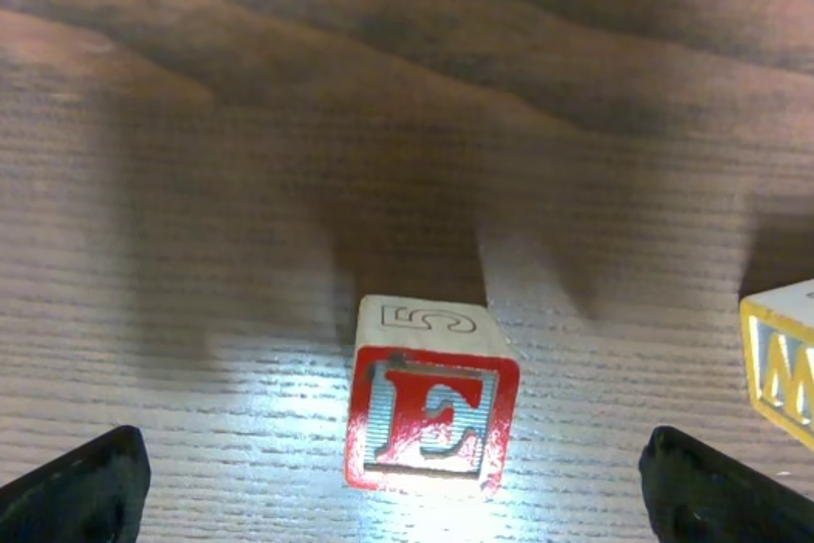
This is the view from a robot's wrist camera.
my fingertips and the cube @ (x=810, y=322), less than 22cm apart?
Yes.
